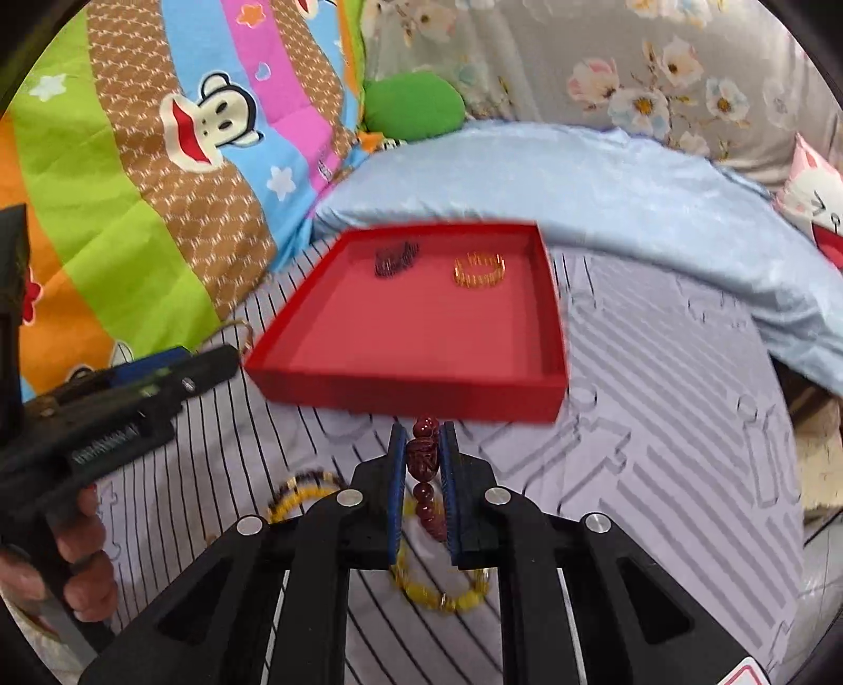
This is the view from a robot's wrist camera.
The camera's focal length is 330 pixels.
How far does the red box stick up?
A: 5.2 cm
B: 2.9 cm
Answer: A
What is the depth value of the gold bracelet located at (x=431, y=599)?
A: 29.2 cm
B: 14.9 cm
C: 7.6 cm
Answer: B
